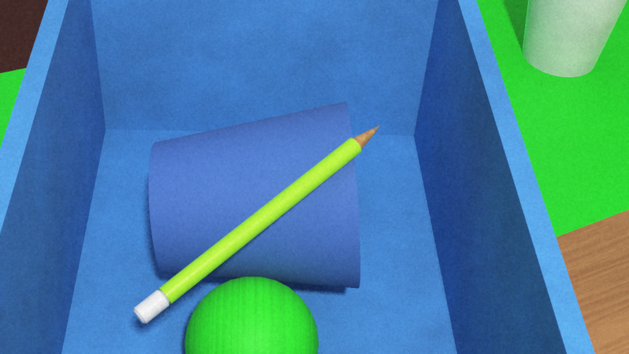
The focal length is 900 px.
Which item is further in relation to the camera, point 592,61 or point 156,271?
point 592,61

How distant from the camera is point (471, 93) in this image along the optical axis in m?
0.403

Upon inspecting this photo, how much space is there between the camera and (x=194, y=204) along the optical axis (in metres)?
0.373

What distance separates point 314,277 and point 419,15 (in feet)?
0.560

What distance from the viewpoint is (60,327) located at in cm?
40.3

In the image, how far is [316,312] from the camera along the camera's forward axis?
434 mm

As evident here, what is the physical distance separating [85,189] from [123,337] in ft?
0.286

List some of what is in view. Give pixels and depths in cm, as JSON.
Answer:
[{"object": "cup", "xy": [242, 181], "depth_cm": 37.2}, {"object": "pen", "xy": [250, 227], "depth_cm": 34.3}]

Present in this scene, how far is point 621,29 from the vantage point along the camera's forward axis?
0.651 m

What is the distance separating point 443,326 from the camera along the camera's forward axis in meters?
0.433

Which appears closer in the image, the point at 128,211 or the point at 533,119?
the point at 128,211

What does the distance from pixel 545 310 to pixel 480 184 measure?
95 mm

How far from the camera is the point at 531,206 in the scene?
12.91 inches

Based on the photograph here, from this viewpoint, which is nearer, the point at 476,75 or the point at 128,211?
the point at 476,75

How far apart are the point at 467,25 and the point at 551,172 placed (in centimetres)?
14.9

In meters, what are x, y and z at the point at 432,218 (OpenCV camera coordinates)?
(0.063, 0.022, 0.481)

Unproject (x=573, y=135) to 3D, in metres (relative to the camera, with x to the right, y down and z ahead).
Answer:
(0.161, -0.026, 0.556)

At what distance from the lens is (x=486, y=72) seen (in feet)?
1.274
